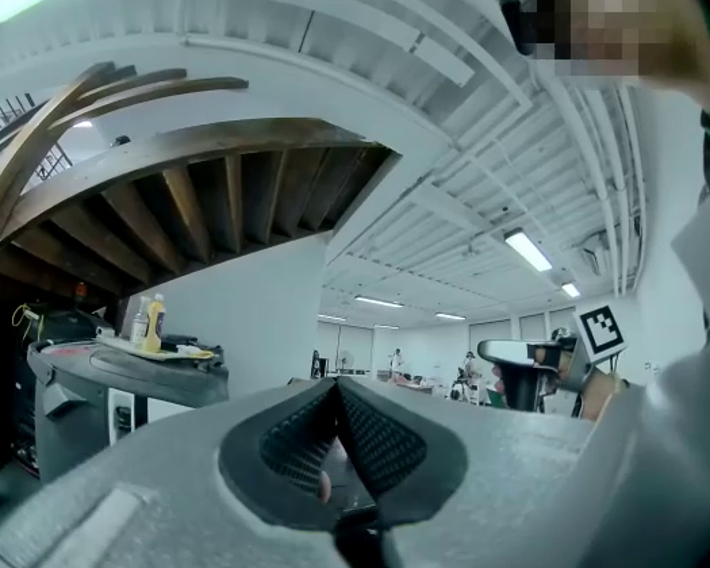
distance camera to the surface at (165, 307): 1325 mm
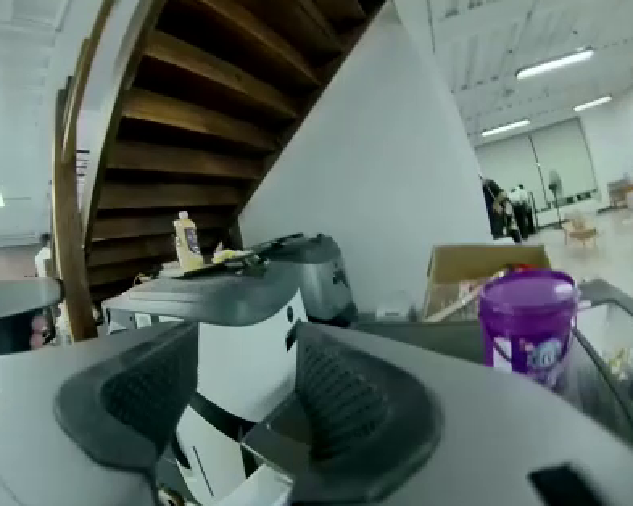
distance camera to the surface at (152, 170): 1017 mm
